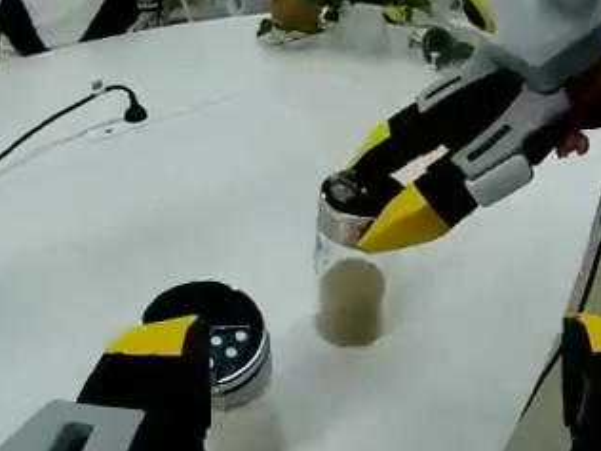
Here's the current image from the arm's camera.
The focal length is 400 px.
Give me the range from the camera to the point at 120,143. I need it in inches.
Looks like 19.7 inches.
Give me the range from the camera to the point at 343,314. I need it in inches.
Looks like 10.5 inches.
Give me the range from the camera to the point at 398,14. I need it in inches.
Looks like 33.9 inches.
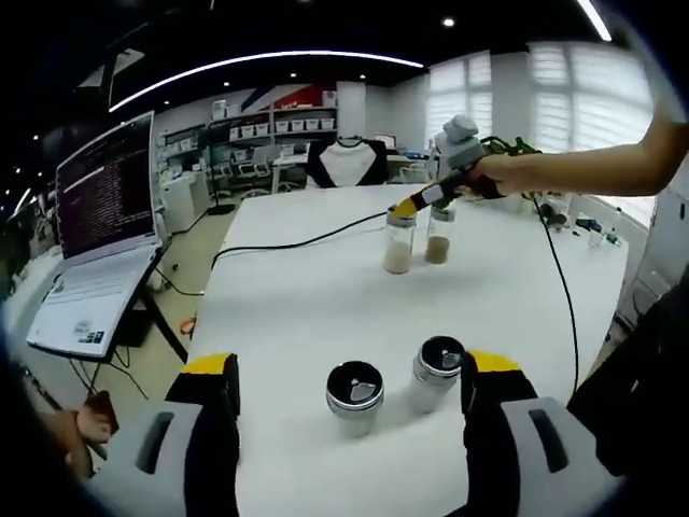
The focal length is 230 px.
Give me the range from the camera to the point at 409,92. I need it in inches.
Looks like 148.4 inches.
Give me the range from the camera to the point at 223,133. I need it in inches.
Looks like 105.5 inches.
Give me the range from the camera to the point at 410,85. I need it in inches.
Looks like 144.7 inches.
